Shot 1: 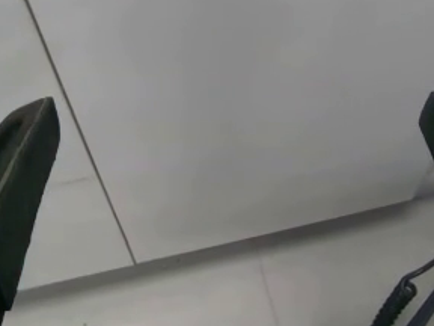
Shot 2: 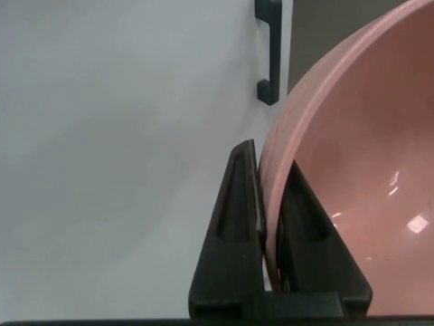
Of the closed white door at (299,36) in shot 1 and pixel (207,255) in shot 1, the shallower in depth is the closed white door at (299,36) in shot 1.
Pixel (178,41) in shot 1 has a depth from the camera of thirty-five centimetres.
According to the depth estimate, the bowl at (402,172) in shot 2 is fourteen centimetres from the camera.
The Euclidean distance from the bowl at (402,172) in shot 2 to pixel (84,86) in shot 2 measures twenty centimetres.
